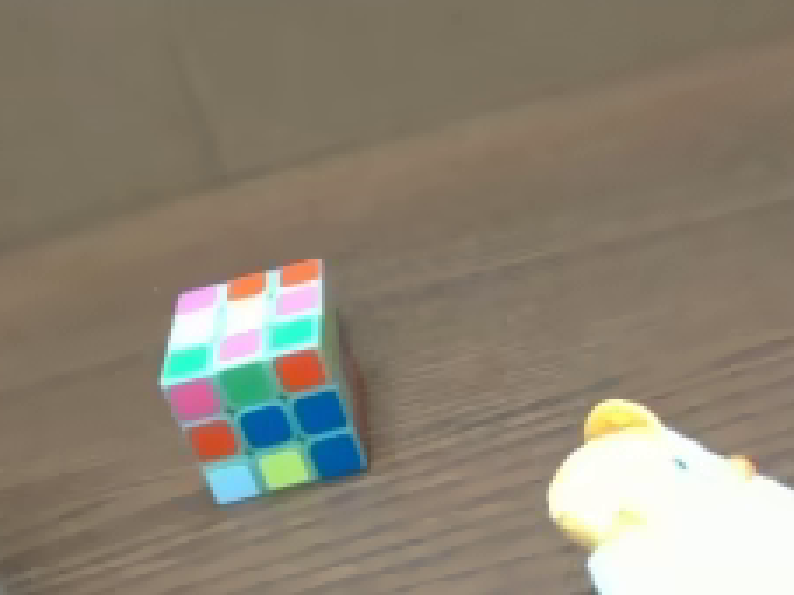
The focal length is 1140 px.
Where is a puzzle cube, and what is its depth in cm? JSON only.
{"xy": [257, 379], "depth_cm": 37.6}
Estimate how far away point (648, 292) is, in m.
0.438
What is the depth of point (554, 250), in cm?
48.4
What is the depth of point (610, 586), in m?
0.270
